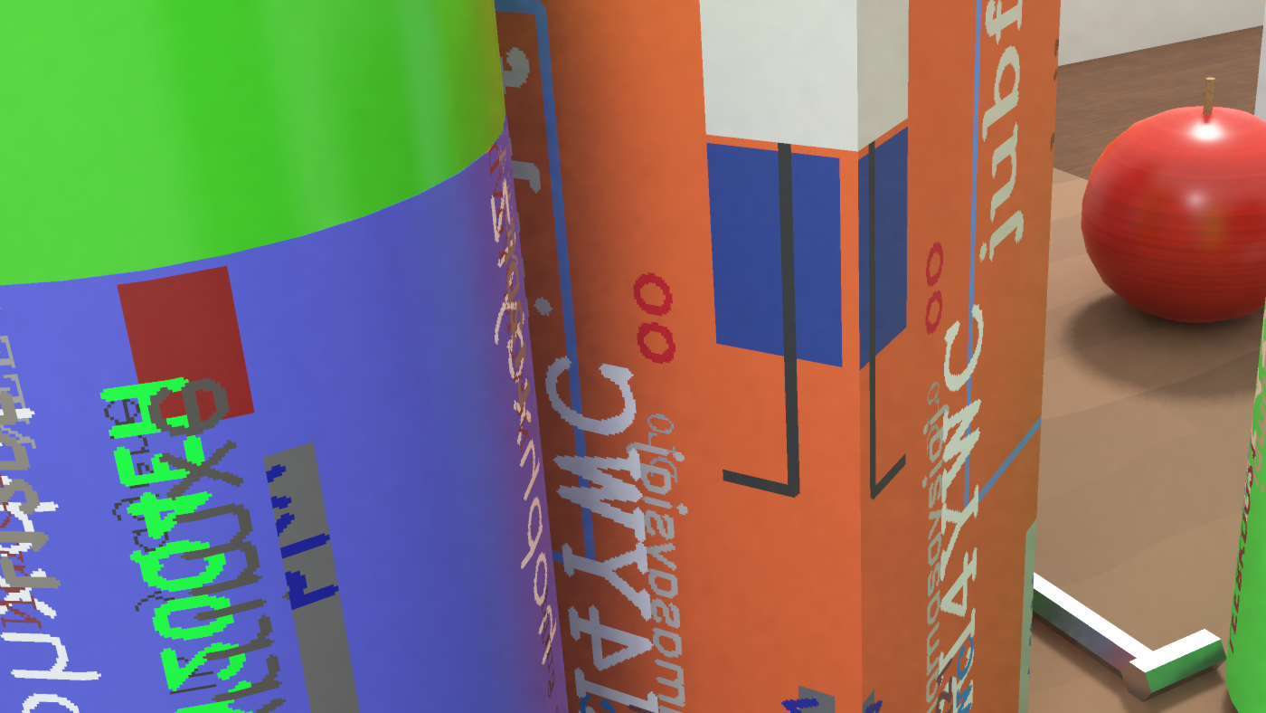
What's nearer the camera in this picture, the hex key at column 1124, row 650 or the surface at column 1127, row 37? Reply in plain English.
The hex key at column 1124, row 650, it seems.
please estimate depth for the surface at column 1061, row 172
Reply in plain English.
It's 0.596 m away.
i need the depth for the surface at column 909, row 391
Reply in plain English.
0.197 m or so.
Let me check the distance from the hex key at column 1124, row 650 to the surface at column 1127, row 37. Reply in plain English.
approx 3.534 m
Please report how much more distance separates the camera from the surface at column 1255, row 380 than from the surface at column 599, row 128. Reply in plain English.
Just about 0.239 m.
